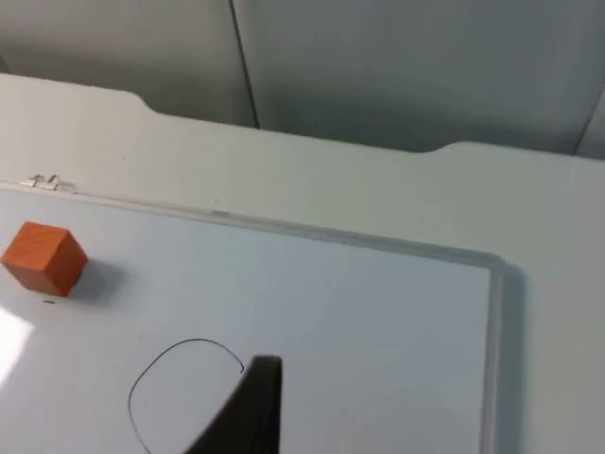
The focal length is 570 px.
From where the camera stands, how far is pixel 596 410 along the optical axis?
0.479 metres

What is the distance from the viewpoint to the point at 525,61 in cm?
59.0

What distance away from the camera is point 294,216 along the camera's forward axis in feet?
2.041

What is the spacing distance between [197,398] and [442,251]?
27.2cm

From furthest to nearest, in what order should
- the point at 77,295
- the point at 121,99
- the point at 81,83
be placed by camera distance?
the point at 81,83 → the point at 121,99 → the point at 77,295

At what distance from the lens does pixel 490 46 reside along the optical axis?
0.587 metres

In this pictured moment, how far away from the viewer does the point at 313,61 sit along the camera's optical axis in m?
0.670

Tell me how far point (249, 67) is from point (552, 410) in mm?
502

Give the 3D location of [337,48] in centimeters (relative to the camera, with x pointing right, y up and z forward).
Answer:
(4.0, 21.7, 64.3)

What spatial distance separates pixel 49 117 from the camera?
0.746 m

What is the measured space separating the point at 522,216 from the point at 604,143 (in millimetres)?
144

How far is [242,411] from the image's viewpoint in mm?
89

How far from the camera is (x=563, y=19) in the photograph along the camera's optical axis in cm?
54.0

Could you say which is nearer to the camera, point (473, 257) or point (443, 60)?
point (473, 257)

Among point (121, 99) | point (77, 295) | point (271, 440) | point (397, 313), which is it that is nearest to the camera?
point (271, 440)

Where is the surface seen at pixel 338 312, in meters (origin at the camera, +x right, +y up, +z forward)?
(0.035, -0.065, 0.540)

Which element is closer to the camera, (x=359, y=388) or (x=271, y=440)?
(x=271, y=440)

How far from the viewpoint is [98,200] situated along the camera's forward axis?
64.6 cm

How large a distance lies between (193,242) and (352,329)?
0.193m

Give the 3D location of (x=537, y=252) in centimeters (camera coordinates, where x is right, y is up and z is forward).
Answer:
(23.2, -0.8, 57.3)

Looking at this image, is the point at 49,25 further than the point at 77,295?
Yes

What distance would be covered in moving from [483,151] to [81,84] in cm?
57.3

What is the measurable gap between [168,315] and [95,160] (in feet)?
0.824
